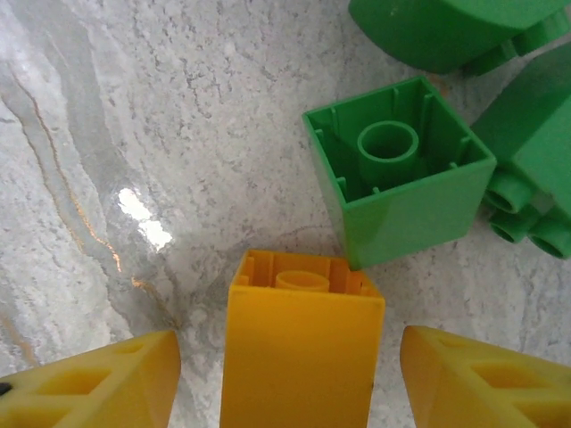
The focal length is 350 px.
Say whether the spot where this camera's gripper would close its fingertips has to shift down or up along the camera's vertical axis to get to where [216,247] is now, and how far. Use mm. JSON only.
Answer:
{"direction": "up", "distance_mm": 26}

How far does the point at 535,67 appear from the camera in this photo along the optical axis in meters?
0.087

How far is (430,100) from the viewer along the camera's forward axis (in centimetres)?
8.0

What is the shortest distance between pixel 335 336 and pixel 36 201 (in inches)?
3.53

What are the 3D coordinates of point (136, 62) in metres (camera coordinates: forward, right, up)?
(0.093, -0.041, 0.041)

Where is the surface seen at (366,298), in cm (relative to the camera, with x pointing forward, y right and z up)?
(7.1, 1.6, -1.7)

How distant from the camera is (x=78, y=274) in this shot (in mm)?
100

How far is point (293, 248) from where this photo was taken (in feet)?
0.329

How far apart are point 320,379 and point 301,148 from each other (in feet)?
0.191

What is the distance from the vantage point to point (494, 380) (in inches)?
2.82

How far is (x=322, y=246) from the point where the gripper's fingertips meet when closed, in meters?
0.029

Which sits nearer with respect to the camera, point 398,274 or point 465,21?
point 465,21

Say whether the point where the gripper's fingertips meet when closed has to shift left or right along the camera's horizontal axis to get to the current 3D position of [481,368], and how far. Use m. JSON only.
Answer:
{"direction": "right", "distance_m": 0.039}

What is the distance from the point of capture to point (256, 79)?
0.094m

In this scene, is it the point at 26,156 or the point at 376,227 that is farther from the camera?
the point at 26,156

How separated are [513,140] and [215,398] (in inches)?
4.13

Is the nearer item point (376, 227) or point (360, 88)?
point (376, 227)

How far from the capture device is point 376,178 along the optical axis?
0.079 meters

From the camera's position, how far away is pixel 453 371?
66 millimetres

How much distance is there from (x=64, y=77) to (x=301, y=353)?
0.307ft

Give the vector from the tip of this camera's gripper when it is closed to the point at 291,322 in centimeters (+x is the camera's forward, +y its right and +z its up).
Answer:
(-2.3, 0.0, 1.4)

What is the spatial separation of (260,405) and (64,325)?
0.223ft

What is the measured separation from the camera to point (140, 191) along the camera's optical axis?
98mm

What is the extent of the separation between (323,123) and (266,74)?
0.022m

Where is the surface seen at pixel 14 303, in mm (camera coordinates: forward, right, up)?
(101, -80, -26)
